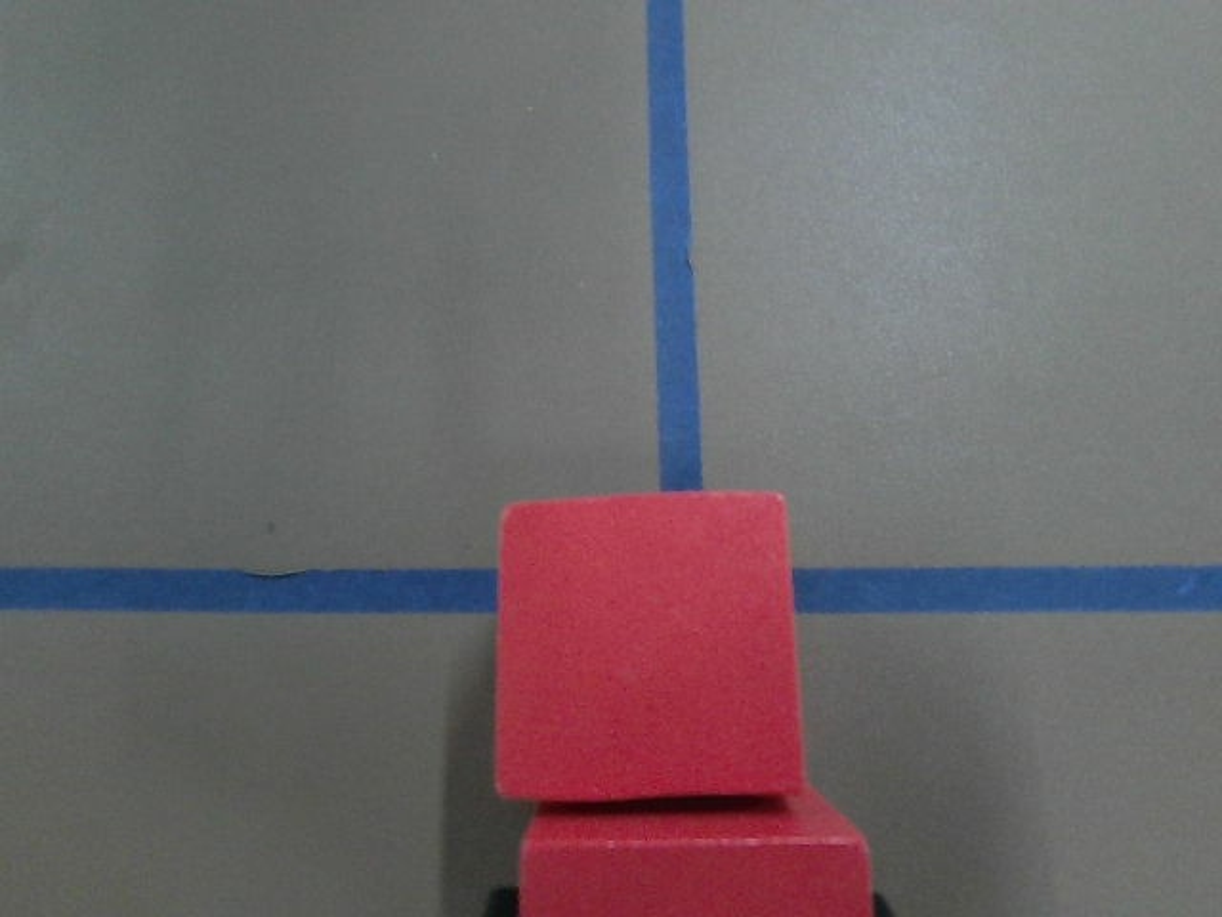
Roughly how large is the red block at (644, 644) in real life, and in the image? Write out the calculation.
True span ≈ 4.9 cm
Endpoints: (639, 496), (651, 796)
Span in the image = √((651 − 639)² + (796 − 496)²) = 300 px
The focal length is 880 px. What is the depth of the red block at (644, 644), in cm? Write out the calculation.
Depth = focal length × true span / span in the image = 880 × 4.9 / 300 = 14.4 cm
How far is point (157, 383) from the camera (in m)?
0.221
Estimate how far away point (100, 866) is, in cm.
19.0
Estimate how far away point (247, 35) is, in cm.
24.8
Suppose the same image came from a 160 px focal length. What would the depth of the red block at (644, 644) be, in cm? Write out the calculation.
Depth = focal length × true span / span in the image = 160 × 4.9 / 300 = 2.6 cm
